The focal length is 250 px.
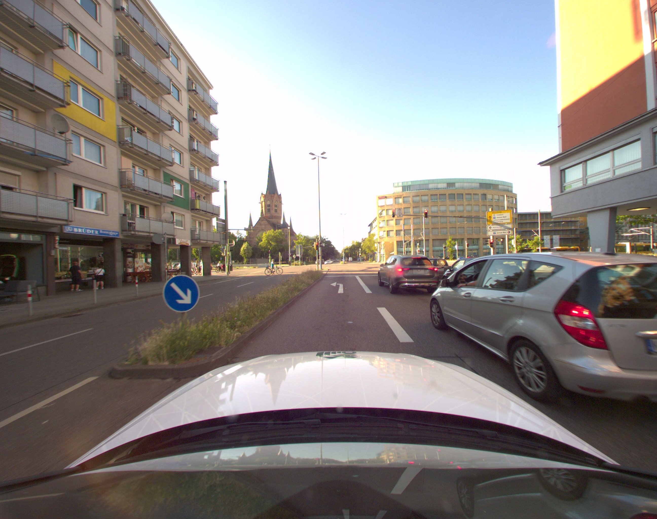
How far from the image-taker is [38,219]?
35.1ft

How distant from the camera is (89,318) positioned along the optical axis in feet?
25.1

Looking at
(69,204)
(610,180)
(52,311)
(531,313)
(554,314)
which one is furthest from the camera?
(610,180)

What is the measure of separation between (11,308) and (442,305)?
14.6 metres

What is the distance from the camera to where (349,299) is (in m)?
8.95

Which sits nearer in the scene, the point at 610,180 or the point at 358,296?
the point at 358,296

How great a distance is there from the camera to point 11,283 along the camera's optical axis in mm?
10451

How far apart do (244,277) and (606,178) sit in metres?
27.2

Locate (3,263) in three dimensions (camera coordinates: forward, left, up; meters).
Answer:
(11.42, 15.32, -0.23)

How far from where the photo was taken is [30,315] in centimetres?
794

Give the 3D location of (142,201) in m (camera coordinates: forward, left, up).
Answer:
(17.93, 13.90, 4.06)

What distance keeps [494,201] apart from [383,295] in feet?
289

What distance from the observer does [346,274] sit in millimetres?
22687

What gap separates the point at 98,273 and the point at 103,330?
12.2 m

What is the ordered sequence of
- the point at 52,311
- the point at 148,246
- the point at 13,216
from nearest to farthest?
1. the point at 52,311
2. the point at 13,216
3. the point at 148,246

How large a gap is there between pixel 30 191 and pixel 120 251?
498cm

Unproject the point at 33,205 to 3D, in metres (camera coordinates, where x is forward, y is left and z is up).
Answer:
(10.49, 12.78, 2.21)

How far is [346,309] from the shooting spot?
23.8 feet

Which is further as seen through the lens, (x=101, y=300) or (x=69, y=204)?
(x=69, y=204)

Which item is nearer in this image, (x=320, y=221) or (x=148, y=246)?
(x=148, y=246)

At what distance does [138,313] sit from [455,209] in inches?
3323

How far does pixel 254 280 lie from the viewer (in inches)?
749

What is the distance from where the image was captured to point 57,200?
12.2m
